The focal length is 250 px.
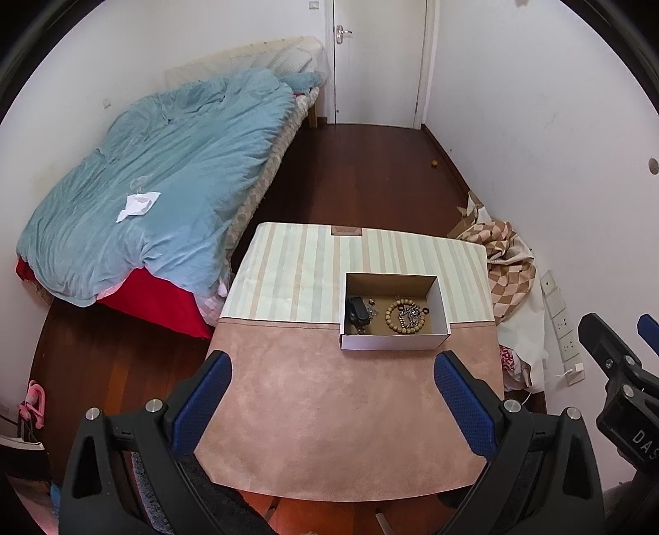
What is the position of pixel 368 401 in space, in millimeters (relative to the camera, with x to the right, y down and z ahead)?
(61, 202, 380)

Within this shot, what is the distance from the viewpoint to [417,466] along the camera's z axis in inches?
12.10

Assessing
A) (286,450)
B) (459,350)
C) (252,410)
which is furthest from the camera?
(459,350)

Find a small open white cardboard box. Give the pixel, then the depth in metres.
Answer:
(393, 342), 0.398 metres

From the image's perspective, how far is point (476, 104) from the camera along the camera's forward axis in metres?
1.071

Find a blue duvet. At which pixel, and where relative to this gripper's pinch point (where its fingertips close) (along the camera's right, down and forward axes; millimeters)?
[164,173], offset (-520, -368, 484)

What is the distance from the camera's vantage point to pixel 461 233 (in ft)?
3.190

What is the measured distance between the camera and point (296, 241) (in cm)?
58.9

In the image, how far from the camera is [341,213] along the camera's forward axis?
1.328 m

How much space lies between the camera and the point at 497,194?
1.059 m

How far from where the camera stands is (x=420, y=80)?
5.500 ft

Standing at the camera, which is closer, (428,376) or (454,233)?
(428,376)

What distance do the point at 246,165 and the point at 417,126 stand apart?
2.196 metres

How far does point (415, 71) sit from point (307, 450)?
8.597 ft

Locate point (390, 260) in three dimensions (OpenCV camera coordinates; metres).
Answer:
(0.133, -0.043, 0.554)

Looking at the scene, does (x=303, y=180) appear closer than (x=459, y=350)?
No

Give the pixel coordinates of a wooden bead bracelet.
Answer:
[405, 316]

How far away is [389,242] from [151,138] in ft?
4.673

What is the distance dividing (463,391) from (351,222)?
4.131 feet

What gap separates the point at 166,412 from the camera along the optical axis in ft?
0.205
